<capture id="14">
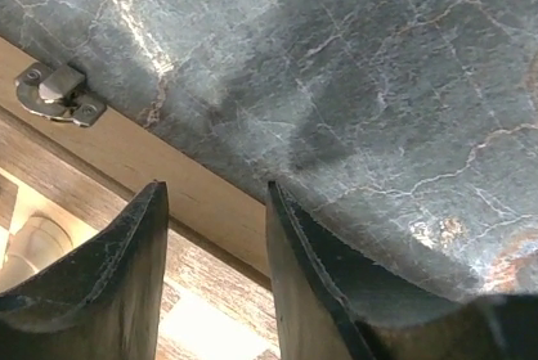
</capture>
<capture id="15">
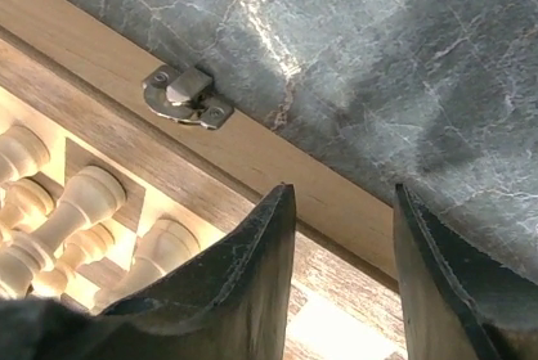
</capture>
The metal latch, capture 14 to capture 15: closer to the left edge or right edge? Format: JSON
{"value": "right edge"}
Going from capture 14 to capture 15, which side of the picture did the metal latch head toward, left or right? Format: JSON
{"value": "right"}
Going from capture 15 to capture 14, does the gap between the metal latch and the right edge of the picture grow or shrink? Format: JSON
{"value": "grow"}
